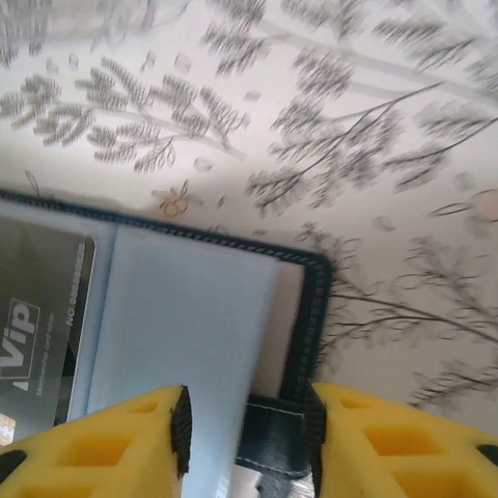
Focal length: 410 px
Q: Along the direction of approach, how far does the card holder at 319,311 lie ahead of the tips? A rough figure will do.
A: About 3 centimetres, forward only.
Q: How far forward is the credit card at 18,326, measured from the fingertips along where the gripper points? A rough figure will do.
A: The credit card at 18,326 is 5 centimetres ahead.
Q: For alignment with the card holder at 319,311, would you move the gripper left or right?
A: right
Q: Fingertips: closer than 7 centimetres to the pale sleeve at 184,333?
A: Yep
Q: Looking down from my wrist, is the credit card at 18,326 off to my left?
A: Yep
